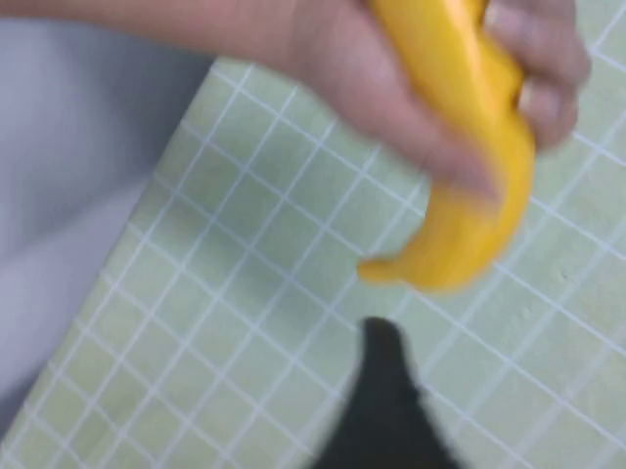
Tell me whether the banana at (468, 198) is closer to the camera than the spot at pixel (180, 262).
=> yes
depth from camera for the spot at pixel (446, 271)
(Unit: cm)
=> approx. 22.9 centimetres
